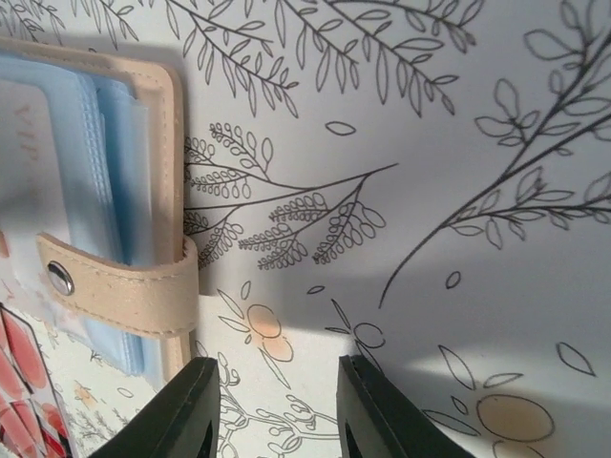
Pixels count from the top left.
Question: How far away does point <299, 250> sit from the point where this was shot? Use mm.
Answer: ~91 mm

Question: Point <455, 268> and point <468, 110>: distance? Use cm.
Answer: ~2.7 cm

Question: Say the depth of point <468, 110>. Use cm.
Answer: ~6.3 cm

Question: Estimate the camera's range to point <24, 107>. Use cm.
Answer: ~10.0 cm

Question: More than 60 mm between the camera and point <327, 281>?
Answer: yep

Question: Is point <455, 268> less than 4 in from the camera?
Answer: yep

